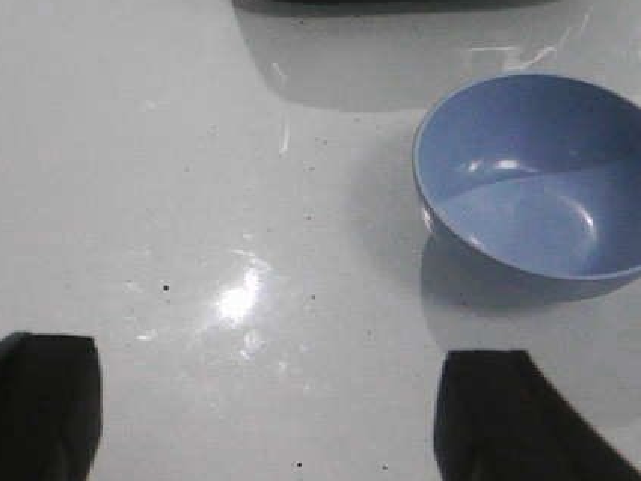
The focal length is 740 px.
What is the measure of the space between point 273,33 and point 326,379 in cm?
25.9

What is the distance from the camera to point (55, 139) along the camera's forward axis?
44.8cm

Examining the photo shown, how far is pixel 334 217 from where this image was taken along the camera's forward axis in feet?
1.371

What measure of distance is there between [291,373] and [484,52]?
265 mm

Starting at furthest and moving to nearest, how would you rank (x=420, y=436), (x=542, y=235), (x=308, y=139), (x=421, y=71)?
(x=421, y=71) > (x=308, y=139) > (x=542, y=235) > (x=420, y=436)

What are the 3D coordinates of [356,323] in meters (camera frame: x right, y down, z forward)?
(0.018, 0.042, 0.378)

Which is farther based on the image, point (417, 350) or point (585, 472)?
point (417, 350)

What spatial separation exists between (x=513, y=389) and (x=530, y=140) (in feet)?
1.132

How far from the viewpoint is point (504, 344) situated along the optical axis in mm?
374

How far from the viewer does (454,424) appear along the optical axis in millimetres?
106

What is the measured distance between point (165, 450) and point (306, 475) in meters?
0.065

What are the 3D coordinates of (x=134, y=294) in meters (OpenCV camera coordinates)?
(-0.097, 0.028, 0.385)

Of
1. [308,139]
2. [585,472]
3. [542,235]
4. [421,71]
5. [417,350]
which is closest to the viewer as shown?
[585,472]

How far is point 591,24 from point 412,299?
0.845 feet

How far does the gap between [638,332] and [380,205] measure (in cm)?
14.5

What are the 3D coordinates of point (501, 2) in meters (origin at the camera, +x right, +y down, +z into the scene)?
(0.127, -0.168, 0.531)

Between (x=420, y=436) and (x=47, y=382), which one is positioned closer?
(x=47, y=382)

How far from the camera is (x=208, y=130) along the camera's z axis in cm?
45.5

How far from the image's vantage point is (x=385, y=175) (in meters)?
0.437

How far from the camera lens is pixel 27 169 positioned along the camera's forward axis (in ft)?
1.419

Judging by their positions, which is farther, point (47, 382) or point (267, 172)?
point (267, 172)

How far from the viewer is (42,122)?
45.6cm

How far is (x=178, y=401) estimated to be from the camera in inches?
13.81
